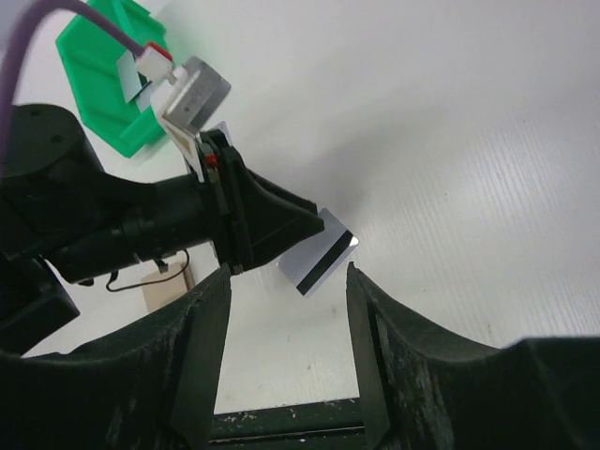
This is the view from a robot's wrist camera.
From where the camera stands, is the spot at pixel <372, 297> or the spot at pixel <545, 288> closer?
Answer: spot at pixel <372, 297>
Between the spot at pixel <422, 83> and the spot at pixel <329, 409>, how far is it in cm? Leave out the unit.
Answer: 33.8
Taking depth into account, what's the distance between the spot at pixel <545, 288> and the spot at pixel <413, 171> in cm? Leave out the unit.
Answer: 14.9
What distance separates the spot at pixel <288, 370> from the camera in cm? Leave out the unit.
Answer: 39.8
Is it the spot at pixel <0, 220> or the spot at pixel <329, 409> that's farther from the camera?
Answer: spot at pixel <329, 409>
